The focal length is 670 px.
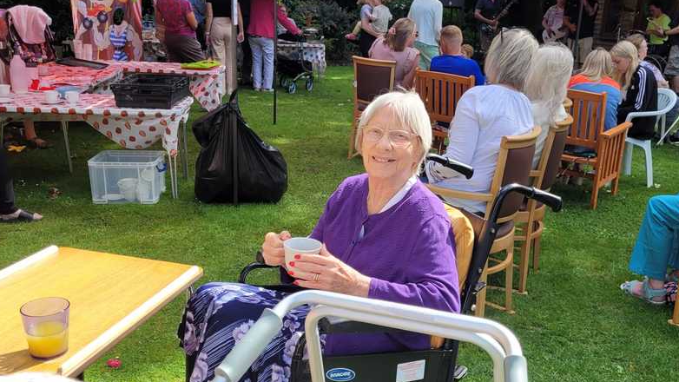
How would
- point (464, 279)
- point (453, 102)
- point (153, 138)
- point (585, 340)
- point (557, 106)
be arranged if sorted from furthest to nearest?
point (453, 102) → point (153, 138) → point (557, 106) → point (585, 340) → point (464, 279)

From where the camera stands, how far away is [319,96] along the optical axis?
10405mm

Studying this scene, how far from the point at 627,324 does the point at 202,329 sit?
2.55m

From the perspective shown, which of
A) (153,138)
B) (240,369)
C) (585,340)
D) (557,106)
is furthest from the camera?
(153,138)

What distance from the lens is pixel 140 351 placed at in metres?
3.17

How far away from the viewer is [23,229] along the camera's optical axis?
4581mm

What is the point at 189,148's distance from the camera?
708cm

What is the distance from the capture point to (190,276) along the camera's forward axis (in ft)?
7.70

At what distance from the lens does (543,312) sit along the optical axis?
12.3ft

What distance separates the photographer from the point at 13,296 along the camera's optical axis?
7.03ft

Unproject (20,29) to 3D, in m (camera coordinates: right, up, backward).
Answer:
(-2.92, 1.47, -6.19)

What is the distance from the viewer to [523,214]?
3839 millimetres

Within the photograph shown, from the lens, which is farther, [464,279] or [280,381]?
[464,279]

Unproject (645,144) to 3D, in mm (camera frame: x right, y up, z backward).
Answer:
(2800, 424, -6124)

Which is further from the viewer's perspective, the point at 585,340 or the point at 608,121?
the point at 608,121

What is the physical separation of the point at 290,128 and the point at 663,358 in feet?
17.8

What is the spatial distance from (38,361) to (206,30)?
8.88m

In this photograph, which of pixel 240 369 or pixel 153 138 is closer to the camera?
pixel 240 369

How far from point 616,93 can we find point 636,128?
727mm

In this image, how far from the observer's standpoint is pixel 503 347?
109cm

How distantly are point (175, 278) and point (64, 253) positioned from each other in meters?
0.49

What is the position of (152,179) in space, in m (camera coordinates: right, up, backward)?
(-1.44, 0.09, -5.16)

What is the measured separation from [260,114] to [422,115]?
6520mm
